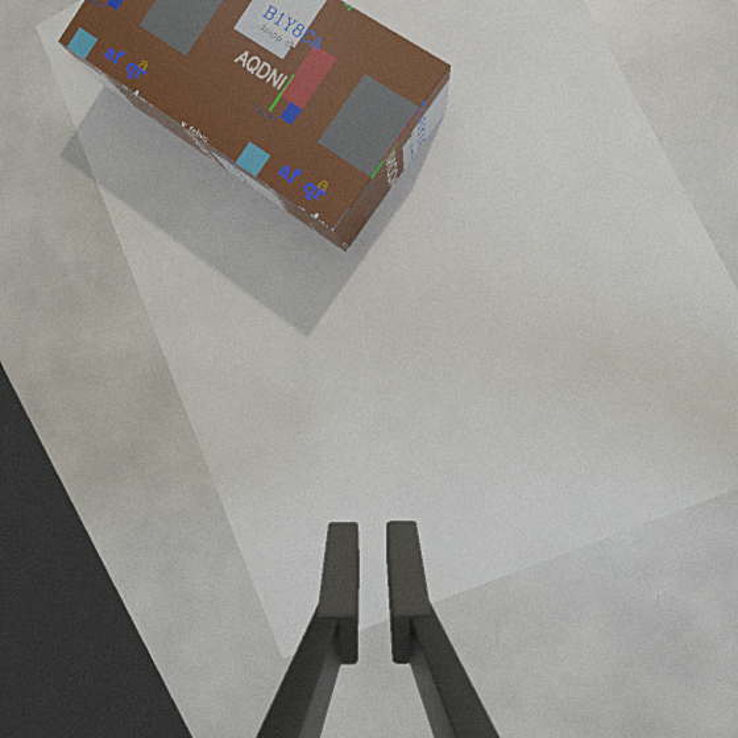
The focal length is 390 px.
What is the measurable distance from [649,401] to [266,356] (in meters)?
0.235

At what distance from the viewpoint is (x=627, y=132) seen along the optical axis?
236 millimetres

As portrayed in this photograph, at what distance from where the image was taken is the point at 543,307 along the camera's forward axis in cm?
23.9

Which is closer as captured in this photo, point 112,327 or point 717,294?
point 717,294

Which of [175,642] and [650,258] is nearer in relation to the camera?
[650,258]

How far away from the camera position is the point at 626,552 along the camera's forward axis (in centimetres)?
22.8

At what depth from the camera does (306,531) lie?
252 mm

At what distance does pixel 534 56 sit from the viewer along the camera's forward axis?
0.802 ft

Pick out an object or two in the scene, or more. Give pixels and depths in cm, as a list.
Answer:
- box (274, 94): 22.5 cm

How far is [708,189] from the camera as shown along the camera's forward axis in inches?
9.04

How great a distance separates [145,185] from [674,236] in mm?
342

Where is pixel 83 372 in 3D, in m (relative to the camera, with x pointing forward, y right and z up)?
(0.275, -0.200, -0.002)

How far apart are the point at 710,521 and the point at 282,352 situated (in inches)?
10.70

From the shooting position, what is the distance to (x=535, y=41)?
0.803 ft

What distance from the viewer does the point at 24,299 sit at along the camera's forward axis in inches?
11.16

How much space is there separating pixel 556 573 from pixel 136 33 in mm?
411

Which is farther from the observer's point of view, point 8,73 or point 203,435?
point 8,73

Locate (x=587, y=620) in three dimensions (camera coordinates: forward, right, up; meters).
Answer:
(0.230, 0.128, -0.147)
